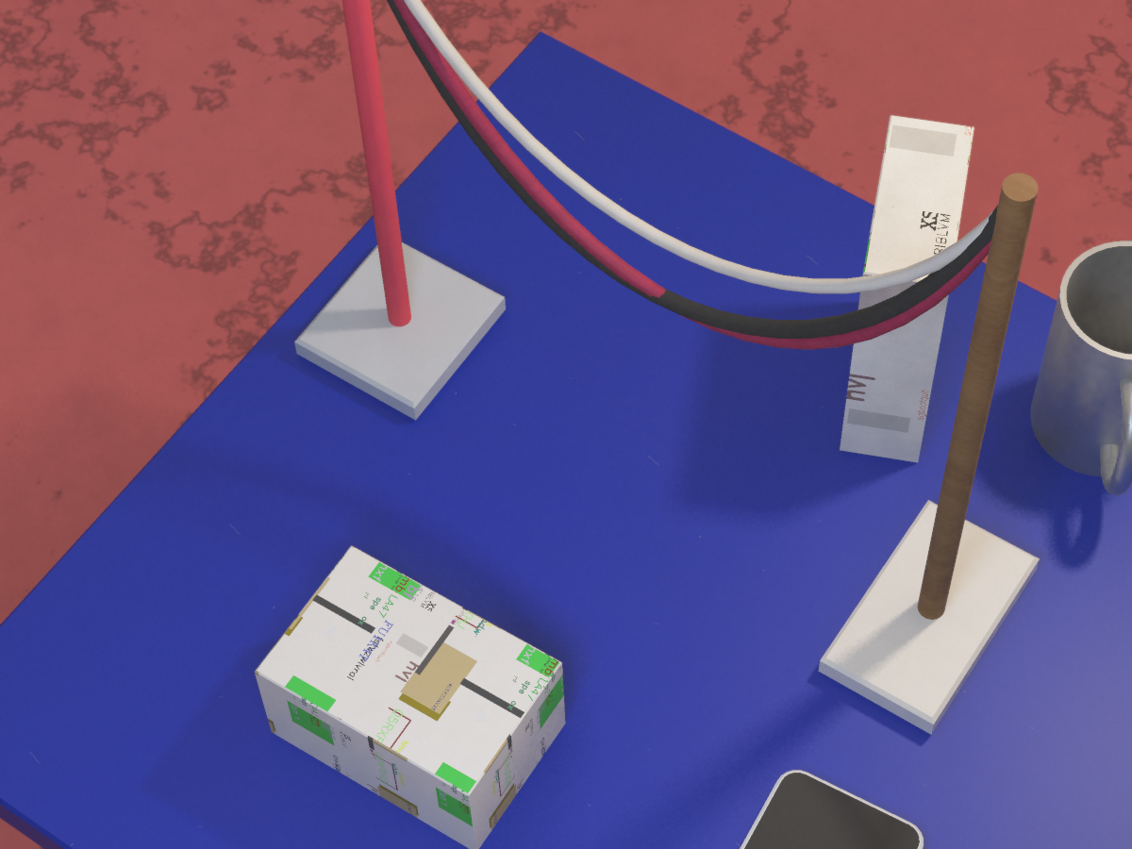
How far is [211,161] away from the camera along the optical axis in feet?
7.072

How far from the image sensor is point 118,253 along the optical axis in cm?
210.6

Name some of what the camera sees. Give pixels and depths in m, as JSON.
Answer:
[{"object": "box", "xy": [413, 697], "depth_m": 1.142}]

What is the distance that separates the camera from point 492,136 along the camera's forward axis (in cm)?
112.3

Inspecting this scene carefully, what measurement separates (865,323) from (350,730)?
297 millimetres

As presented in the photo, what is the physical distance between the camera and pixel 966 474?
110.0cm

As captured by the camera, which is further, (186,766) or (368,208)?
(368,208)

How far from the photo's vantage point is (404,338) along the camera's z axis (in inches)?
51.47

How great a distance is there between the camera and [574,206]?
1.369 metres

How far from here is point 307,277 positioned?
2.089 meters

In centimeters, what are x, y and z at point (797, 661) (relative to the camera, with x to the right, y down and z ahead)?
(11.2, 11.4, 122.0)

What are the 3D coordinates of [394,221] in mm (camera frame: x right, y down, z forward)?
(-84, -99, 1237)

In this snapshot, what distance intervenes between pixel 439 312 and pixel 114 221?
0.875 m

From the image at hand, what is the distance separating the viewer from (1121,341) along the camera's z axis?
4.209 feet

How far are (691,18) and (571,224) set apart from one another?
1.125m

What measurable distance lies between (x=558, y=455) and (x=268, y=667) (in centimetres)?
21.0

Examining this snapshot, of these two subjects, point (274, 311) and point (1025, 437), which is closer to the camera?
point (1025, 437)

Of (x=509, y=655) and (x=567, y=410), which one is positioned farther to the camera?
(x=567, y=410)
